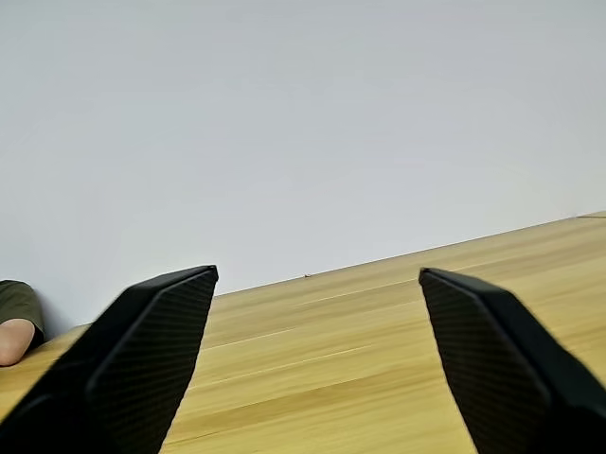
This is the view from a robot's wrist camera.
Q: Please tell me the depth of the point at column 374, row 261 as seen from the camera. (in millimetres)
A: Approximately 812 millimetres.
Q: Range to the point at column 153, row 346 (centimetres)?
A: It's about 6.5 centimetres away.
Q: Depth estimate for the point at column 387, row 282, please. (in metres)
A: Estimated at 0.633 metres.
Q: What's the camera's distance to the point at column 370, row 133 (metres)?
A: It's 0.708 metres away.
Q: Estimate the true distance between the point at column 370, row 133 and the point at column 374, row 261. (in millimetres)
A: It comes to 340 millimetres.
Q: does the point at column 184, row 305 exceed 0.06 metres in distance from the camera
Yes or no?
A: yes
